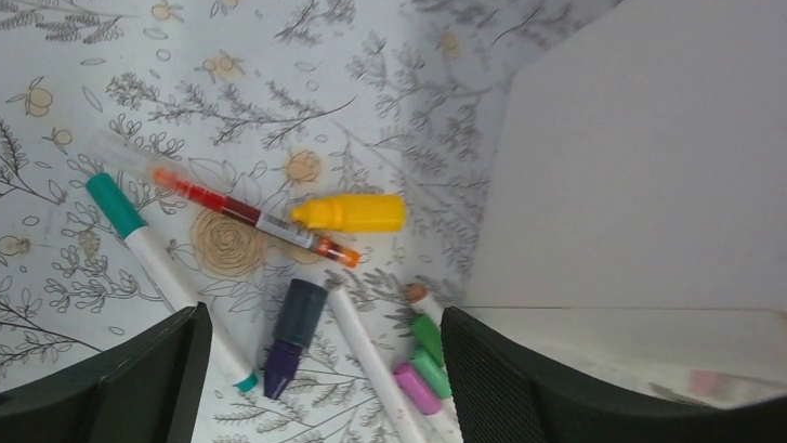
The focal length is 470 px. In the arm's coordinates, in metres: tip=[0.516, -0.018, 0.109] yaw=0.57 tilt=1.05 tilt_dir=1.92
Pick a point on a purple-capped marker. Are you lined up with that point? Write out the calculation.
Purple-capped marker: at (412, 383)
Where the gripper would land, going straight down: (261, 313)
Offset right in the image ~ 0.082 m
Offset up in the image ~ -0.038 m
Image right, in the arm's axes = (cos(yaw), sin(yaw)) = (cos(0.57), sin(0.57)) = (0.842, 0.540)
Image up, in the arm's axes = (-sin(yaw), cos(yaw)) = (-0.540, 0.842)
Move = offset right * image right + offset up * image up = 0.082 * (0.842, 0.540) + (-0.038) * (-0.540, 0.842) = (0.090, 0.012) m
New position = tip + move = (0.516, -0.018) + (0.090, 0.012) = (0.606, -0.006) m
Distance to move = sqrt(0.090**2 + 0.012**2) = 0.091 m
Lined up (within 0.02 m)? 0.091 >= 0.02, so no
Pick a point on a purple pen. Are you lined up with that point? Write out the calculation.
Purple pen: at (303, 301)
Where the gripper would land, going straight down: (261, 313)
Offset right in the image ~ 0.016 m
Offset up in the image ~ 0.005 m
Image right, in the arm's axes = (cos(yaw), sin(yaw)) = (cos(0.57), sin(0.57)) = (0.842, 0.540)
Image up, in the arm's axes = (-sin(yaw), cos(yaw)) = (-0.540, 0.842)
Move = offset right * image right + offset up * image up = 0.016 * (0.842, 0.540) + 0.005 * (-0.540, 0.842) = (0.011, 0.013) m
New position = tip + move = (0.516, -0.018) + (0.011, 0.013) = (0.527, -0.005) m
Distance to move = sqrt(0.011**2 + 0.013**2) = 0.017 m
Lined up (within 0.02 m)? 0.017 < 0.02, so yes
